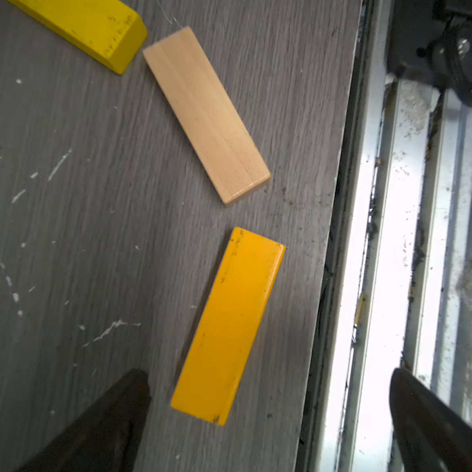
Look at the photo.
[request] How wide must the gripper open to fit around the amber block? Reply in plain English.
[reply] Looks like 3.0cm.
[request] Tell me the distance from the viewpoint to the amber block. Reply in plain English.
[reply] Roughly 13.9cm.
